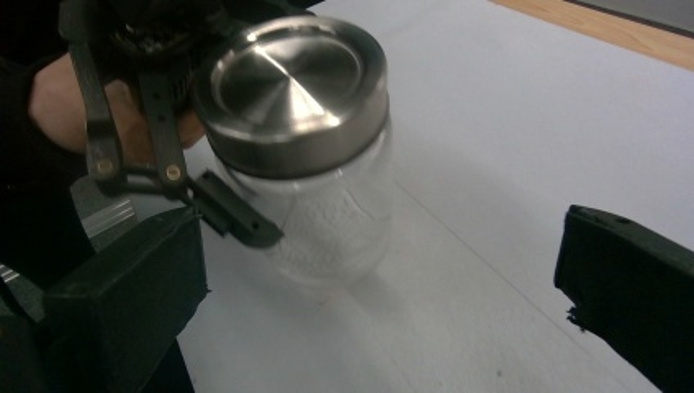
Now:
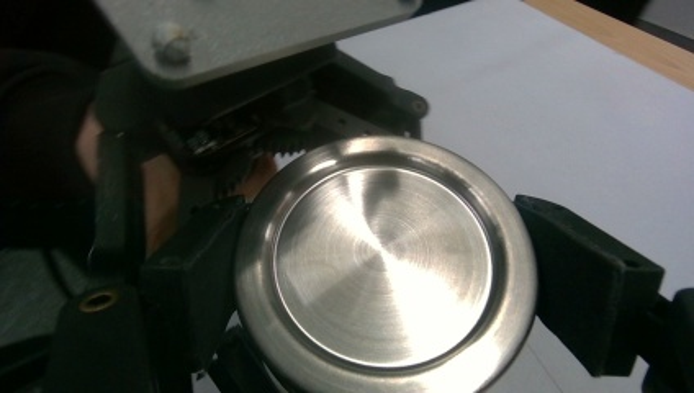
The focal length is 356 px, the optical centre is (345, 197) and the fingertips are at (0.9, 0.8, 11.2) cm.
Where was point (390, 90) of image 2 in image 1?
[284, 6]
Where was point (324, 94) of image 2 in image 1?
[236, 14]
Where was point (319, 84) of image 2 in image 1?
[230, 6]
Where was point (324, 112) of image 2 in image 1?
[238, 25]
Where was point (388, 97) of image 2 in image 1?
[284, 10]
